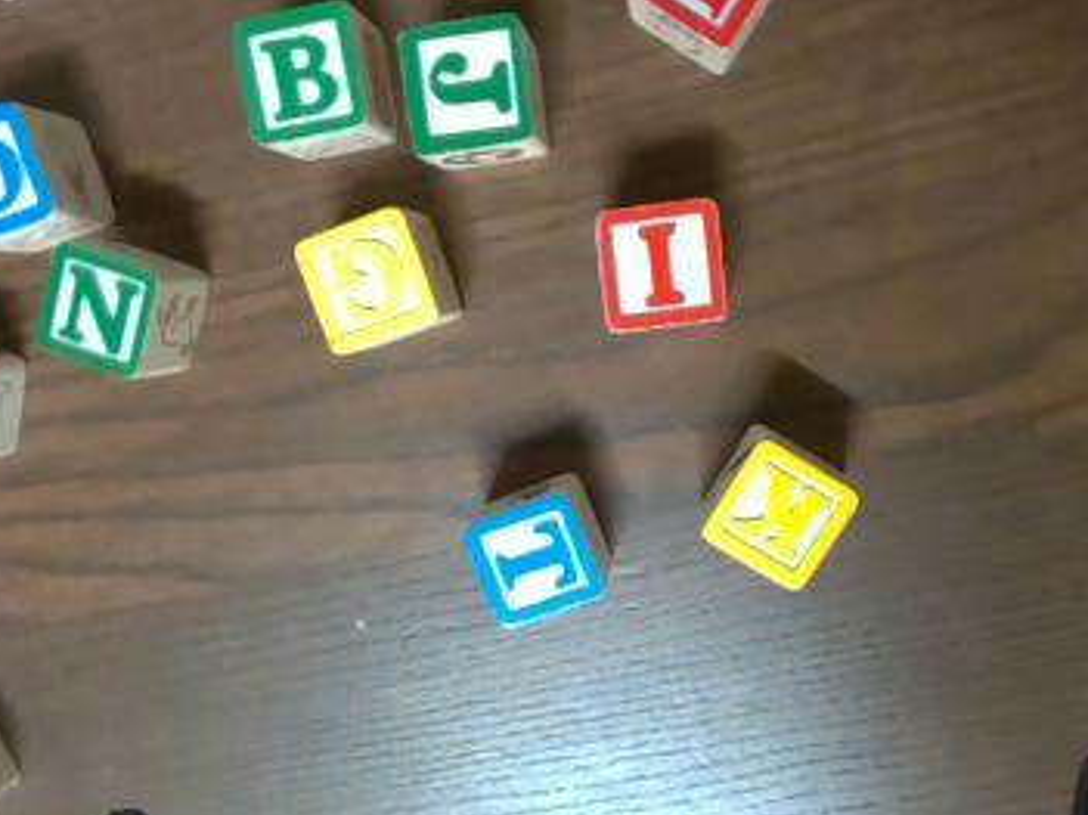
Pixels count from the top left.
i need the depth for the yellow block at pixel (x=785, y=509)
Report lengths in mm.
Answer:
258 millimetres
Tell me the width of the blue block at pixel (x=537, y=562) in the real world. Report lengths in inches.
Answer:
1.3 inches
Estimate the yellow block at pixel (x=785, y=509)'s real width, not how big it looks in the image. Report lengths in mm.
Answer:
32 millimetres
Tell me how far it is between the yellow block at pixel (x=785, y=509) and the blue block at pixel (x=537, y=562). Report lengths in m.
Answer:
0.066 metres
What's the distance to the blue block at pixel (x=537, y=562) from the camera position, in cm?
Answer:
26.7 centimetres
